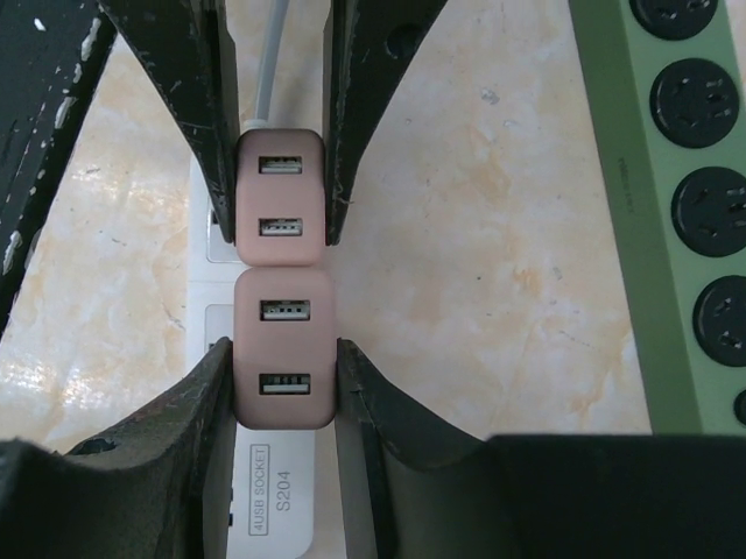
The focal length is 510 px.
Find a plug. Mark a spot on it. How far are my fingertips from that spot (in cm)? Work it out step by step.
Where the fingertips would meet: pixel (291, 352), depth ≈ 14.9 cm
Plug: pixel (284, 296), depth ≈ 12.4 cm
Forward = object depth - fingertip depth = 12.4 - 14.9 = -2.5 cm
Right of the fingertips ≈ -0.1 cm
Down from the fingertips ≈ -1.7 cm
Total distance = sqrt(forward^2 + right^2 + down^2) = sqrt((-2.5)^2 + (-0.1)^2 + (-1.7)^2) = 3.0 cm
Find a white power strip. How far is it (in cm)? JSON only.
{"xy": [272, 511], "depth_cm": 18.5}
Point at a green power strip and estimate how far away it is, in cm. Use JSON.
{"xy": [706, 299], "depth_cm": 19.7}
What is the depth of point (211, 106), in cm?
11.9
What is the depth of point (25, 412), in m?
0.211
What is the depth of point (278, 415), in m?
0.120
